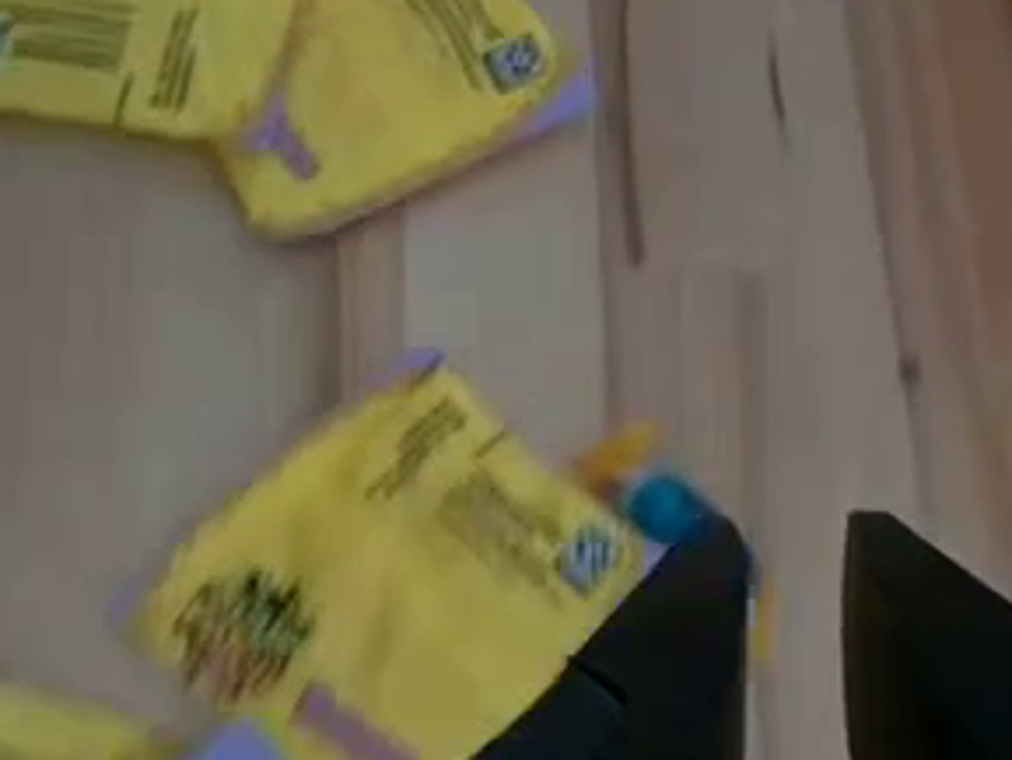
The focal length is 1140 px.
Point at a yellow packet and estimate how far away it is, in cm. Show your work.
Position in the image: (376, 607)
Edges: (266, 730), (518, 443)
Apparent size = sqrt((518 - 266)^2 + (730 - 443)^2) = 382 px
Real size: about 7.0 cm
Distance from the camera = focal length * real size / apparent size = 1140 * 7.0 / 382 = 20.9 cm
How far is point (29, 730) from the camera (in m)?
0.19
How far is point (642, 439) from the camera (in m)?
0.24
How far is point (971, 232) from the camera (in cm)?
28.5
